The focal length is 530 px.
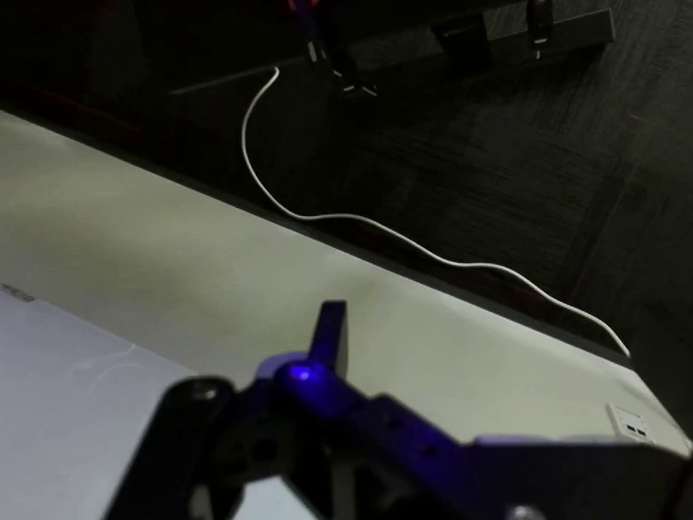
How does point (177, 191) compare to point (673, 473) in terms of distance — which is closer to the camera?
point (673, 473)

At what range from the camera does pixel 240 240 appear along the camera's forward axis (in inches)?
43.34

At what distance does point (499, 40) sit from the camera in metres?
1.143

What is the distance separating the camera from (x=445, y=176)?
1.255 metres

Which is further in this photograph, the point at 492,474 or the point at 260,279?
the point at 260,279

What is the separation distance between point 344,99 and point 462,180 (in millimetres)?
346

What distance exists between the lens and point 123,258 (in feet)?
2.810

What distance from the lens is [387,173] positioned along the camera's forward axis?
1.296 meters

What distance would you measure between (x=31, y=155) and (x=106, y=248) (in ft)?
1.528

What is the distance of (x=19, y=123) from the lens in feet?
4.471

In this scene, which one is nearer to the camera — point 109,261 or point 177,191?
point 109,261

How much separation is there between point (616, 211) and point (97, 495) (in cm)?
111.6

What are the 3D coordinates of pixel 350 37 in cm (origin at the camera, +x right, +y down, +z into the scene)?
(0.5, -22.0, 52.5)

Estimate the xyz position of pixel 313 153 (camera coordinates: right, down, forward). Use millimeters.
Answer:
(-80, -268, 1342)

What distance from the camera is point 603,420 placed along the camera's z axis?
850 mm

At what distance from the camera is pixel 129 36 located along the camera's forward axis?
1427mm

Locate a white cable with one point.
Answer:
[391,232]

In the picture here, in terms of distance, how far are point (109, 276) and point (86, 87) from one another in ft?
3.037
